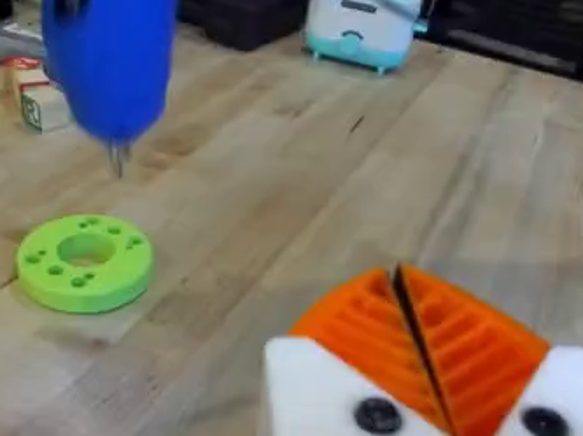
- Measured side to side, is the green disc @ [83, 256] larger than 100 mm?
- No.
